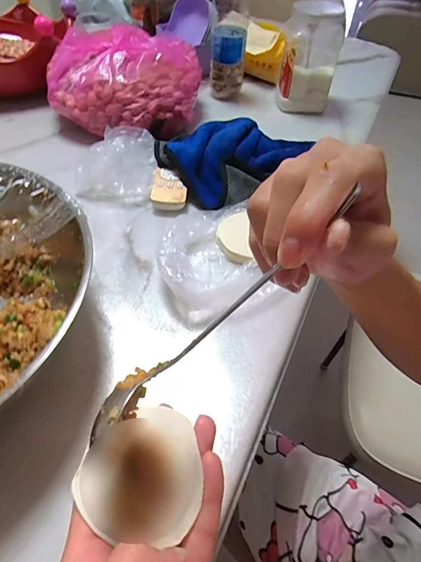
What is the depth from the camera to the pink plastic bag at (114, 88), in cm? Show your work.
Edge pixels: (46, 79), (201, 79)
Real span across the line of sight: about 24.3 cm
Span in the image = 201 - 46 = 155 px
Focal length: about 390 px
Distance from the camera = focal length * real span / span in the image = 390 * 24.3 / 155 = 61.1 cm
